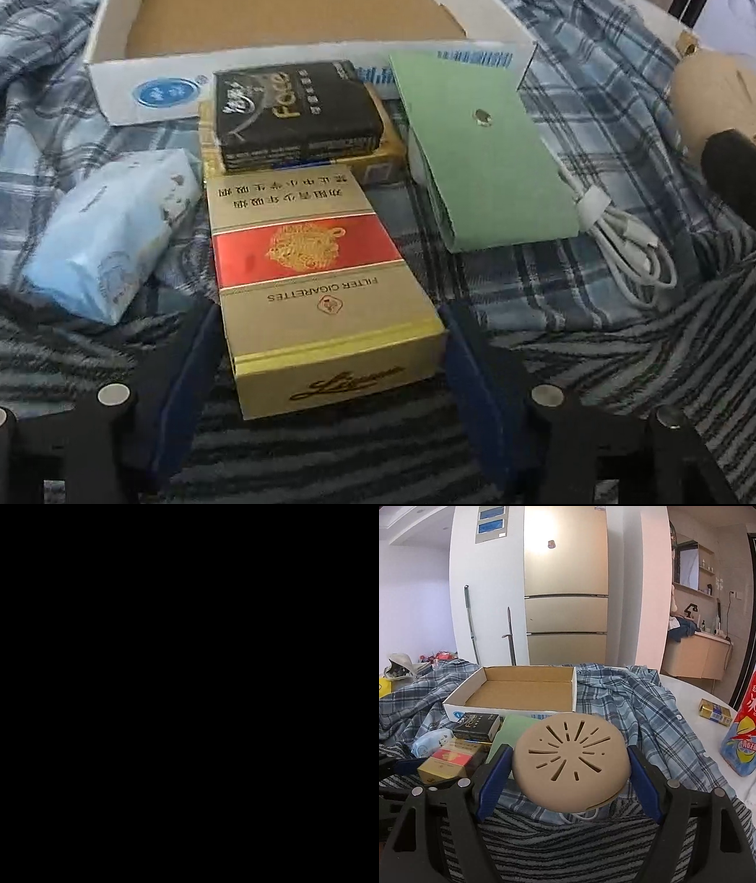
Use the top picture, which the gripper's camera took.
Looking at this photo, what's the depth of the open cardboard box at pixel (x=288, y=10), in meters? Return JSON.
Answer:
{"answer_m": 0.294}
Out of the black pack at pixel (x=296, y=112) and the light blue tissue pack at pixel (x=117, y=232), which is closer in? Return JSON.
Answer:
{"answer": "light blue tissue pack"}
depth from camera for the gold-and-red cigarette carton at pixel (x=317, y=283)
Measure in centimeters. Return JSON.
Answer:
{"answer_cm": 12.3}
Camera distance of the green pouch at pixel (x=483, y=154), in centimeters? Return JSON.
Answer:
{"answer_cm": 17.3}
